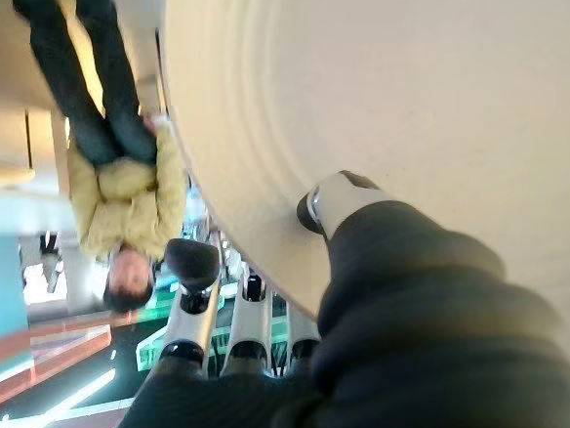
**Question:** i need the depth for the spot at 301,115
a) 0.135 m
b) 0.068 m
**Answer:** a) 0.135 m

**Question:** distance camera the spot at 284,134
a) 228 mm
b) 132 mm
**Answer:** b) 132 mm

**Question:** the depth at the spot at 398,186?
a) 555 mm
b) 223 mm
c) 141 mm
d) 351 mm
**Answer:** c) 141 mm

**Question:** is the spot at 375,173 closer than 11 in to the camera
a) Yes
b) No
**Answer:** a) Yes

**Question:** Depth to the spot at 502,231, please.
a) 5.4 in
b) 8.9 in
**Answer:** a) 5.4 in

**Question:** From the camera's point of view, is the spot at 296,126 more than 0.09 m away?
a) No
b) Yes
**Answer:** b) Yes

